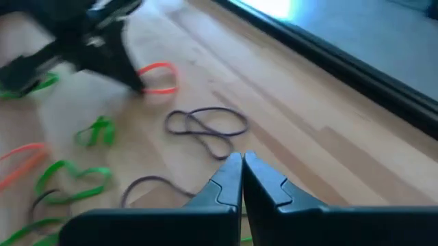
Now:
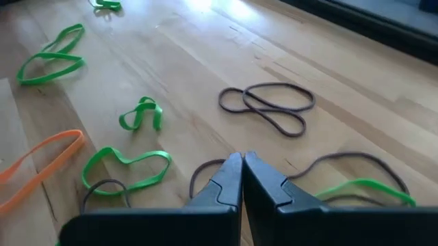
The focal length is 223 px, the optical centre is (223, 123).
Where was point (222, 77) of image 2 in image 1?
[174, 99]
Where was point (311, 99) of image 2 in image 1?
[245, 125]
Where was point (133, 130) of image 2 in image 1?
[87, 145]
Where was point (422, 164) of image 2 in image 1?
[323, 191]
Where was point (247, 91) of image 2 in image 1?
[191, 114]
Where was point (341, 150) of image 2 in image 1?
hidden
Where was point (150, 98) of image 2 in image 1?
[106, 117]
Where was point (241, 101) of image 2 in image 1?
[184, 123]
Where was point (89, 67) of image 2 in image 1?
[62, 84]
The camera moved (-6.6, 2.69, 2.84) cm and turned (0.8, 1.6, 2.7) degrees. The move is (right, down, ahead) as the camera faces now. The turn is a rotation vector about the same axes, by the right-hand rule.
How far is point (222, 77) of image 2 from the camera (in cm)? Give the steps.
In image 1: (174, 99)
Lens distortion: small
Without the rotation = (174, 99) rotated by (-0.8, -1.6, -2.7) degrees = (166, 104)
Parallax in x = 166 - 222 = -56 px
Pixels from centre = 166 - 223 = -57 px
Depth = (focal length * move right - pixels from centre * move ahead) / parallax = (223 * (-6.6) - (-57) * 2.84) / (-56) = (-1471.8 - (-161.88)) / (-56) = -1309.92 / (-56) = 23.4 cm
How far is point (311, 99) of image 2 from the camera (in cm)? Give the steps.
In image 1: (245, 125)
Lens distortion: small
Without the rotation = (245, 125) rotated by (-0.8, -1.6, -2.7) degrees = (239, 127)
Parallax in x = 239 - 311 = -72 px
Pixels from centre = 239 - 223 = 16 px
Depth = (focal length * move right - pixels from centre * move ahead) / parallax = (223 * (-6.6) - 16 * 2.84) / (-72) = (-1471.8 - 45.44) / (-72) = -1517.24 / (-72) = 21.1 cm
